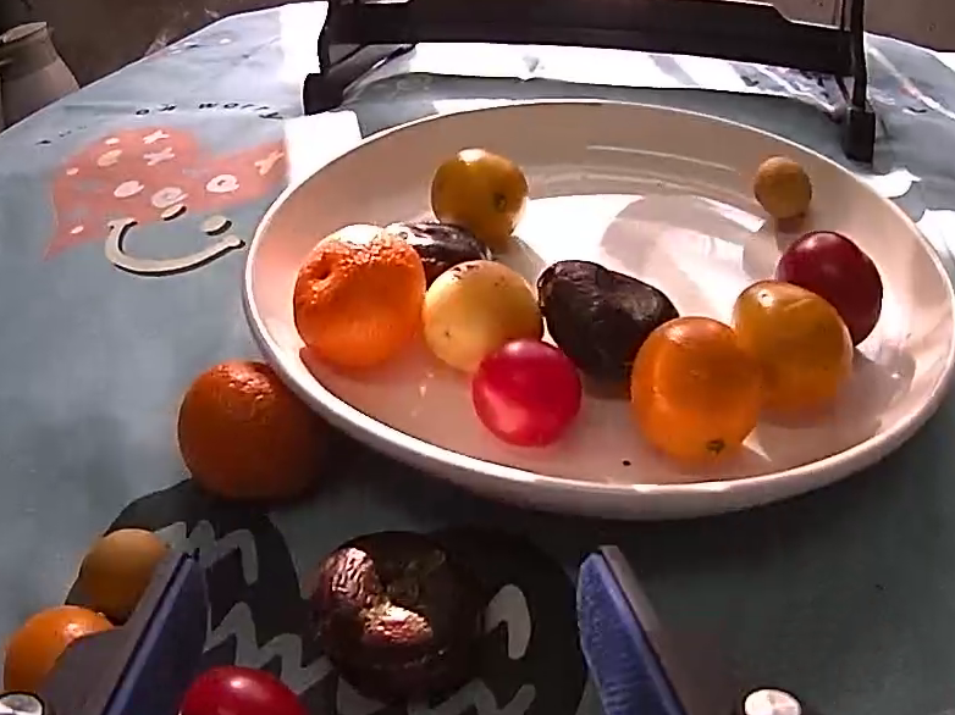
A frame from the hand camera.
foreground pick, the dark brown fruit at (396,614) vs the orange fruit at (247,438): dark brown fruit
the dark brown fruit at (396,614) est. width (cm): 4.0
3D dist the orange fruit at (247,438) to the dark brown fruit at (396,614) (cm): 6.7
